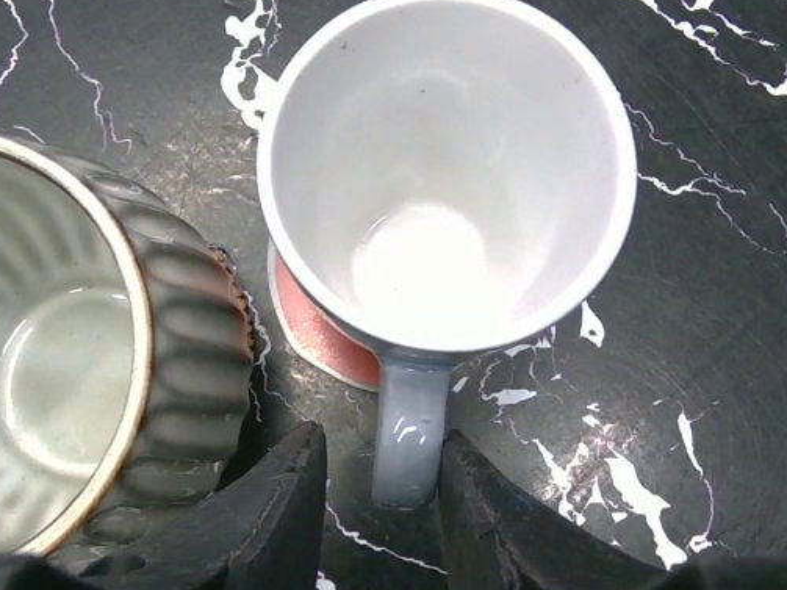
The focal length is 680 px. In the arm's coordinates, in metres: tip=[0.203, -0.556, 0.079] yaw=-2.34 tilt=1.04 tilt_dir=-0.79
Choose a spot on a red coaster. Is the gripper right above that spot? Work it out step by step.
Red coaster: pixel (321, 343)
Going straight down, the gripper lands at: (379, 442)
Offset right in the image: about -0.016 m
Offset up in the image: about 0.032 m
Image right, in the arm's axes = (cos(yaw), sin(yaw)) = (cos(-2.34), sin(-2.34)) = (-0.696, -0.718)
Image up, in the arm's axes = (-sin(yaw), cos(yaw)) = (0.718, -0.696)
Move = offset right * image right + offset up * image up = -0.016 * (-0.696, -0.718) + 0.032 * (0.718, -0.696) = (0.034, -0.011) m
New position = tip + move = (0.203, -0.556) + (0.034, -0.011) = (0.237, -0.567) m
Distance to move = sqrt(0.034^2 + (-0.011)^2) = 0.036 m
Lined up (within 0.02 m)? 0.036 >= 0.02, so no
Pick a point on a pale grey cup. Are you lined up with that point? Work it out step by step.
Pale grey cup: pixel (449, 158)
Going straight down, the gripper lands at: (379, 442)
Offset right in the image: about 0.017 m
Offset up in the image: about 0.066 m
Image right, in the arm's axes = (cos(yaw), sin(yaw)) = (cos(-2.34), sin(-2.34)) = (-0.696, -0.718)
Image up, in the arm's axes = (-sin(yaw), cos(yaw)) = (0.718, -0.696)
Move = offset right * image right + offset up * image up = 0.017 * (-0.696, -0.718) + 0.066 * (0.718, -0.696) = (0.036, -0.058) m
New position = tip + move = (0.203, -0.556) + (0.036, -0.058) = (0.239, -0.614) m
Distance to move = sqrt(0.036^2 + (-0.058)^2) = 0.068 m
Lined up (within 0.02 m)? 0.068 >= 0.02, so no
